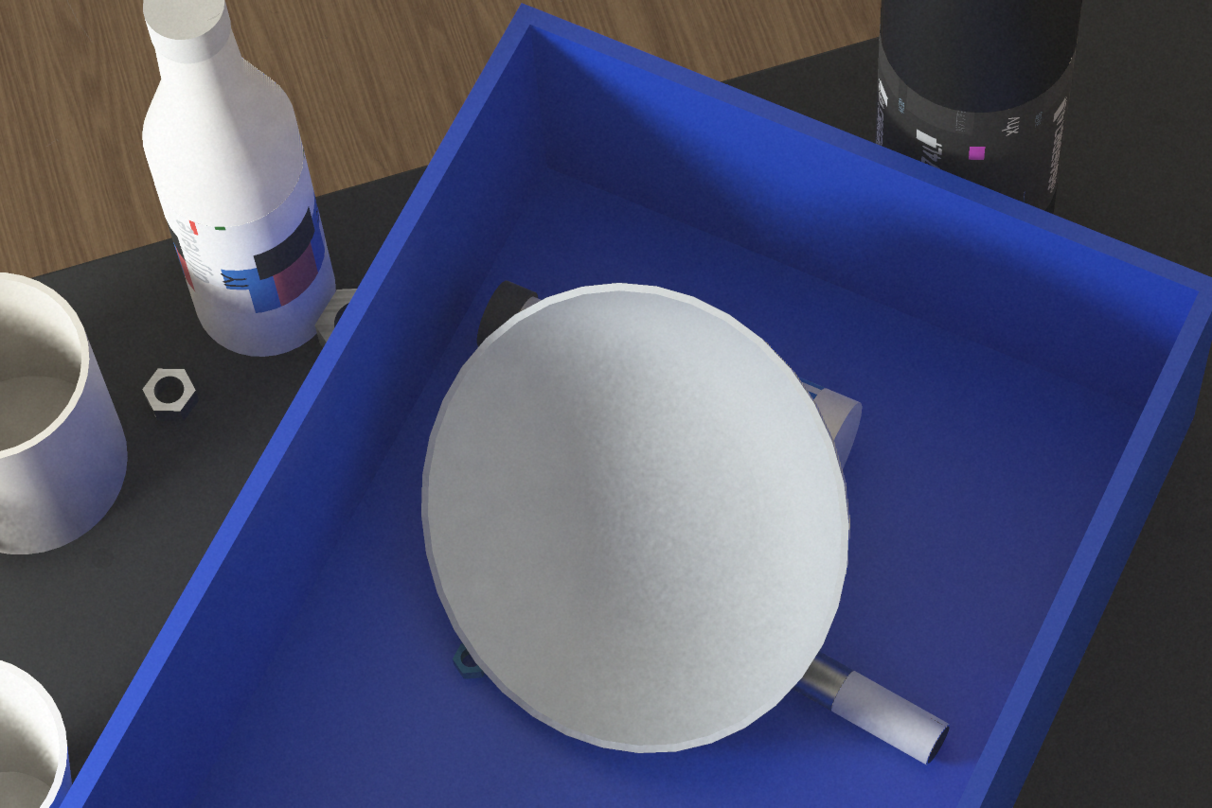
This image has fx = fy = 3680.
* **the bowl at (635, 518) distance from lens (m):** 1.5
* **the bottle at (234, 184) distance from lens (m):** 1.4
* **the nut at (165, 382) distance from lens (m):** 1.5
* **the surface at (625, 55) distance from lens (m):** 1.5
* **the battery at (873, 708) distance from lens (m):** 1.4
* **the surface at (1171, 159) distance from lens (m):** 1.6
